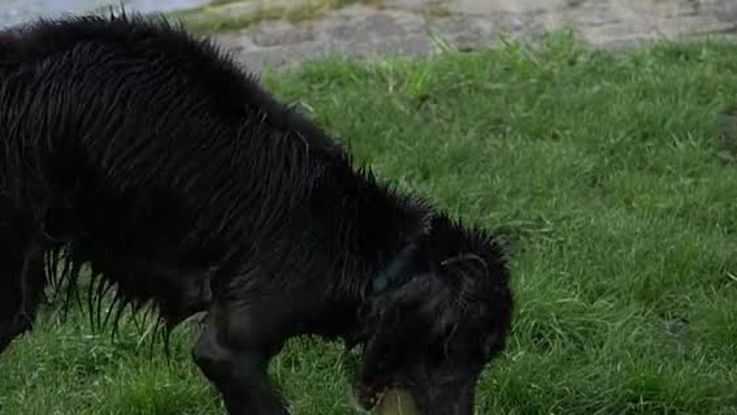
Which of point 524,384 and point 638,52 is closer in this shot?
point 524,384

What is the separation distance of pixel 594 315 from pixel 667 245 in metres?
0.54

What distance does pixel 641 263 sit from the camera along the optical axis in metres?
5.43

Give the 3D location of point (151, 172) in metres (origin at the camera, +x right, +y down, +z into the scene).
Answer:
(-0.55, -0.09, 3.94)

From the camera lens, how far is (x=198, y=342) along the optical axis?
13.2ft

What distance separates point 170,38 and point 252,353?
0.85m

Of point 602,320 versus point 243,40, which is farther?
point 243,40

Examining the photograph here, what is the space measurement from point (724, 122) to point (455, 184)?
133 centimetres

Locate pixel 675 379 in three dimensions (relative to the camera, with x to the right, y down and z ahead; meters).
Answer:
(0.92, 0.51, 4.75)

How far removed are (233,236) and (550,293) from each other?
5.07 ft

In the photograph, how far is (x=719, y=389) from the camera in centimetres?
476

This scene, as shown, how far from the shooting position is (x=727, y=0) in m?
8.50

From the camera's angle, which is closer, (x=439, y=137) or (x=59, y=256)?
(x=59, y=256)

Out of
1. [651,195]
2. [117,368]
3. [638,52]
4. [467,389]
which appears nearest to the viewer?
[467,389]

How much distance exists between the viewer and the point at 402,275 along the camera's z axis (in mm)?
4040

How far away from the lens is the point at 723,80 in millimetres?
6903

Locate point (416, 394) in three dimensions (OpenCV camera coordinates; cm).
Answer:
(12, 48, 409)

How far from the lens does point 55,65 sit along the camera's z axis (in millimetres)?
3927

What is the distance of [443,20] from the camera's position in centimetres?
835

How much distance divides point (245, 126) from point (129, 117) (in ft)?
1.02

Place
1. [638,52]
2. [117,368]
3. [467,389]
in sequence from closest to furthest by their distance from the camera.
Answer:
[467,389], [117,368], [638,52]

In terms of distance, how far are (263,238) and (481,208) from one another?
1.96 metres

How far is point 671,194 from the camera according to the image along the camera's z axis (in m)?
5.90
